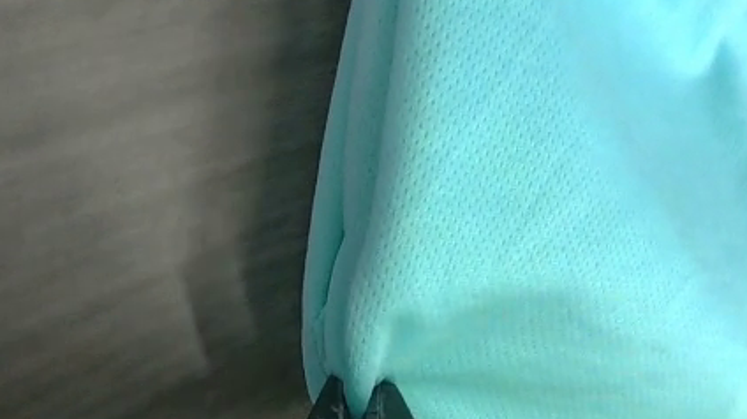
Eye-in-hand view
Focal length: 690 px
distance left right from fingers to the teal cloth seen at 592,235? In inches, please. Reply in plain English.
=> With respect to the gripper tips, the lateral displacement of the teal cloth seen at 592,235 is 1.9 in right.
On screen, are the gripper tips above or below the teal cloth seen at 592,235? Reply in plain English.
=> In the picture, the gripper tips are below the teal cloth seen at 592,235.
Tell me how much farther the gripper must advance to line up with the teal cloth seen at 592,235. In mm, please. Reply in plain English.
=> Depth-wise, along the approach, the teal cloth seen at 592,235 lies in front of the fingers by 23 mm.
